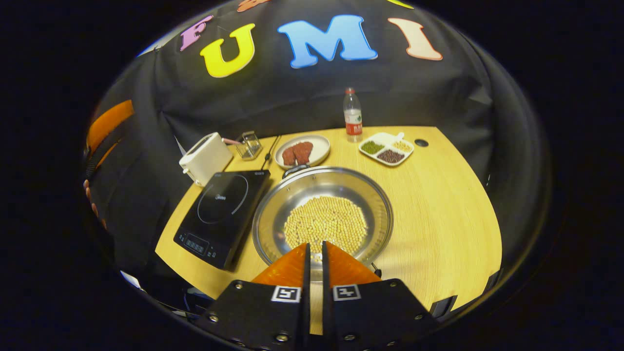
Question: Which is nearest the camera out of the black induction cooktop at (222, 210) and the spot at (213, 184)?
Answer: Going with the black induction cooktop at (222, 210).

